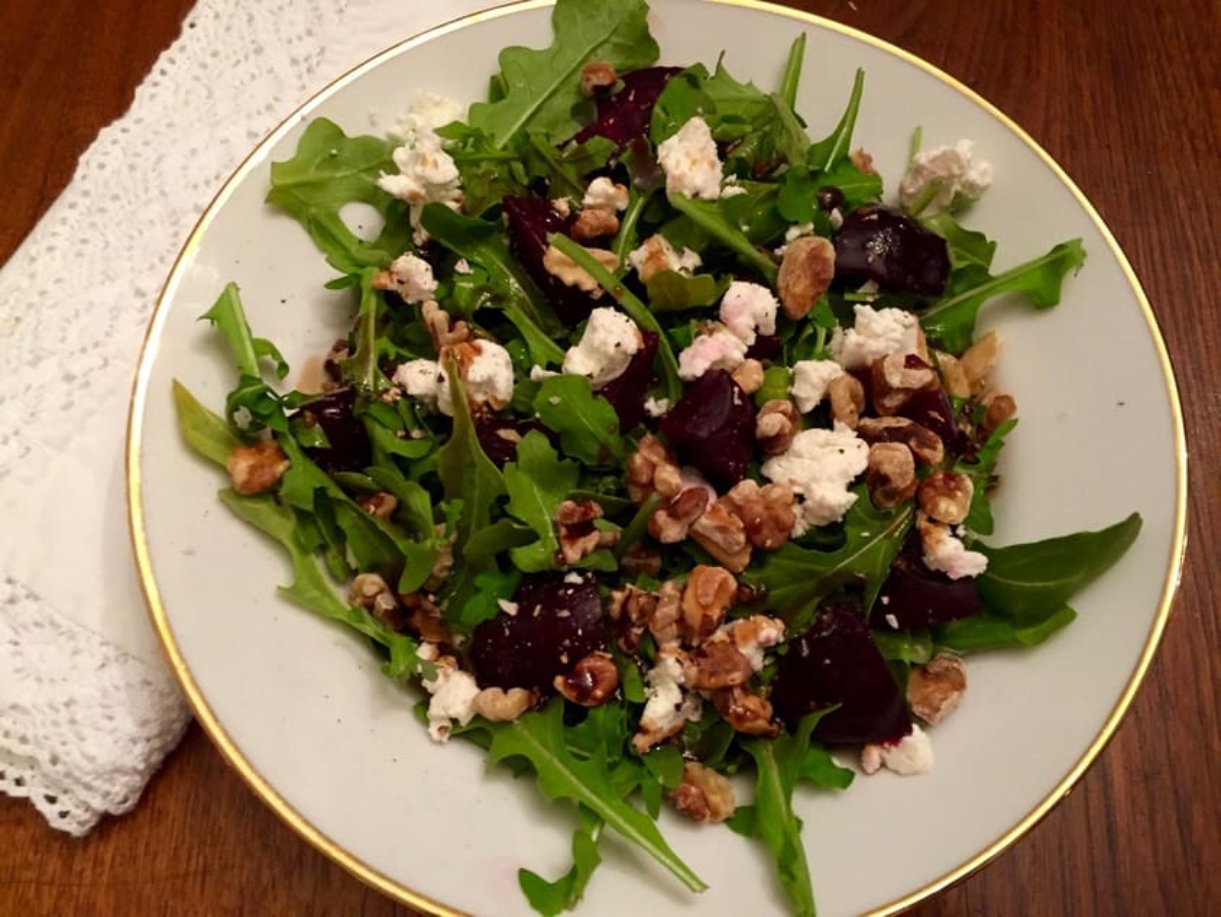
In this image, is the dark red beet chunk @ (839,681) narrower than 5 cm? -> Yes.
In the real world, how wide is the crumbled goat cheese @ (819,473)? Report lengths in centimeters. Round it. -> Approx. 2 cm.
At what distance from the camera does the arugula leaf @ (580,783) appear? Report lengths in centimeters. Round it. -> Approx. 36 cm.
How long is the chopped walnut @ (904,436) in actual size? Report lengths in centimeters. Round it. -> Approx. 2 cm.
real length of the walnut piece @ (805,274)? Report lengths in centimeters. Round it. -> Approx. 2 cm.
